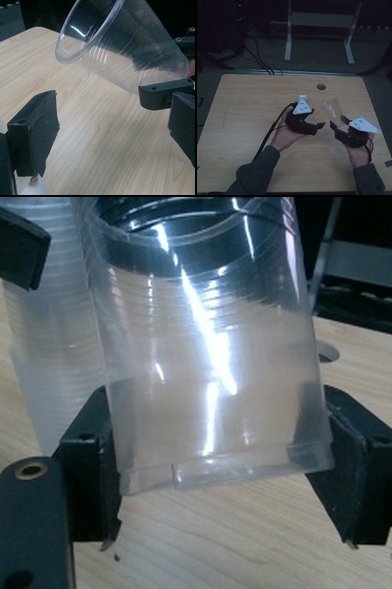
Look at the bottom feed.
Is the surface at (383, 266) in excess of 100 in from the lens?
No.
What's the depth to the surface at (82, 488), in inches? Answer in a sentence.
From the lens, the surface at (82, 488) is about 2.9 in away.
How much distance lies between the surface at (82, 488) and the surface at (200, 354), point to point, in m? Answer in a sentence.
The surface at (82, 488) and the surface at (200, 354) sit about 0.038 m from each other.
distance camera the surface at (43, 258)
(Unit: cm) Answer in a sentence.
In camera coordinates, the surface at (43, 258) has a depth of 13.6 cm.
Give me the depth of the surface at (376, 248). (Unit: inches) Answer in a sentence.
The estimated depth of the surface at (376, 248) from the camera is 56.8 in.
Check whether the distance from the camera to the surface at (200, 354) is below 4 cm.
No.
